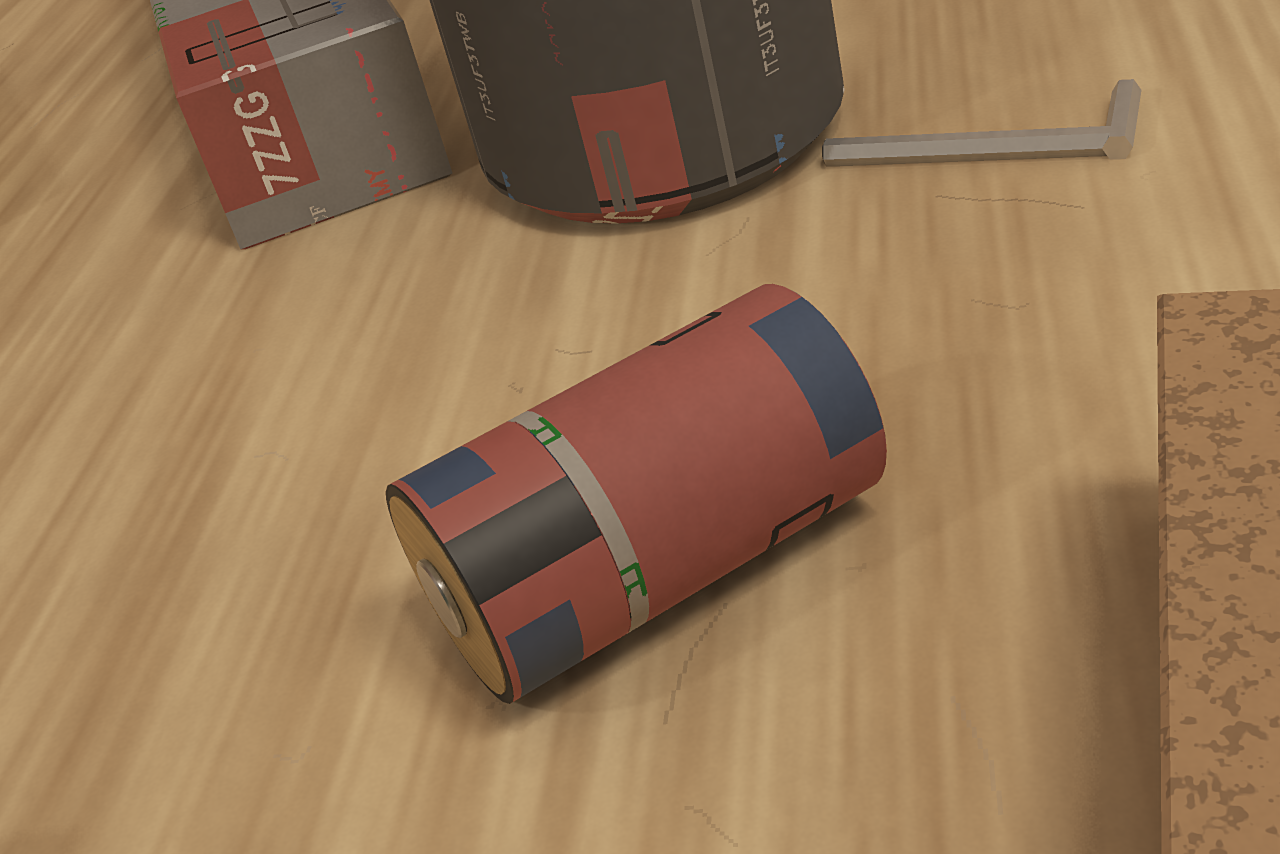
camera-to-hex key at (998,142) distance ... 11.7 in
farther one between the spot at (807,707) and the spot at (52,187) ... The spot at (52,187)
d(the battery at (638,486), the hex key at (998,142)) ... 5.2 in
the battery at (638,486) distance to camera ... 7.9 in
